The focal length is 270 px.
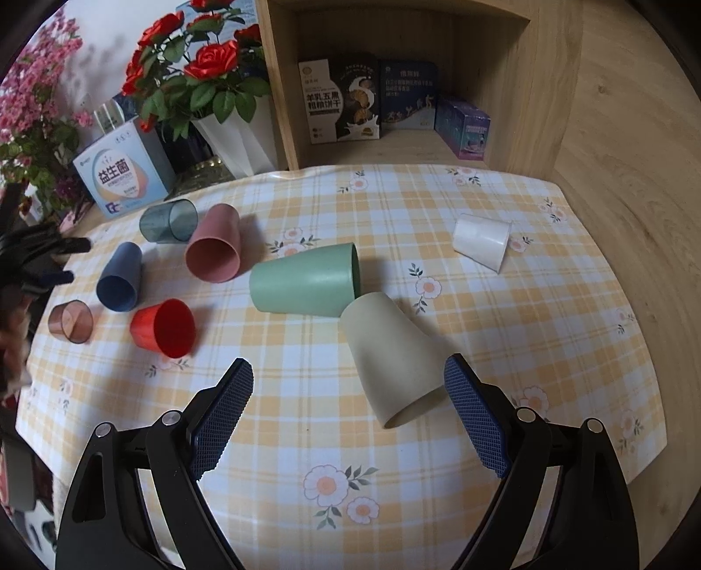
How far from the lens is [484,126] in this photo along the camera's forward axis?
1.483 feet

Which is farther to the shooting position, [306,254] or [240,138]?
[240,138]

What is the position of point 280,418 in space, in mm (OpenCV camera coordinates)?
(-61, 117, 228)

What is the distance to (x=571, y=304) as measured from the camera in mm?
269

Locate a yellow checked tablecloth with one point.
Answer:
[438, 474]

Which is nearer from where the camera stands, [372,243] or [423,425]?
[423,425]

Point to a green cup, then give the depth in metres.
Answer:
[302, 281], 0.246 metres

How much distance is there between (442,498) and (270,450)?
6.28 inches

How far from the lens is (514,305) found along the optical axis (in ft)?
0.91

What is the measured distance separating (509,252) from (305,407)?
32.4cm

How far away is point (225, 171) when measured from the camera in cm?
58.1

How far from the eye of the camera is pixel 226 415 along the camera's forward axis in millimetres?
85

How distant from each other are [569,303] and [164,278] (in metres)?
0.58

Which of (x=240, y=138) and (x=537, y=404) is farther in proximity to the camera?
(x=240, y=138)

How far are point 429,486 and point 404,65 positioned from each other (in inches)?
31.17

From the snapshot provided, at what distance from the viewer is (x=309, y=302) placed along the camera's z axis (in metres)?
0.25

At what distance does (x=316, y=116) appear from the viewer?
546mm

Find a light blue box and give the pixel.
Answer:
[123,180]

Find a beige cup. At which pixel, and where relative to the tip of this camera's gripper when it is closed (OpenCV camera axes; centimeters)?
[394, 364], offset (3.4, 1.6, 5.8)

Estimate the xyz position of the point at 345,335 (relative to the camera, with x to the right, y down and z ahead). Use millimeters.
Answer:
(0, 39, 240)

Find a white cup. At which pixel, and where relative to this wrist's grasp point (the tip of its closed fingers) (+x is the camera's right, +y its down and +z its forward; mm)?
[482, 241], offset (156, -94, 152)

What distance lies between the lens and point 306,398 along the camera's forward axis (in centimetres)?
23.8
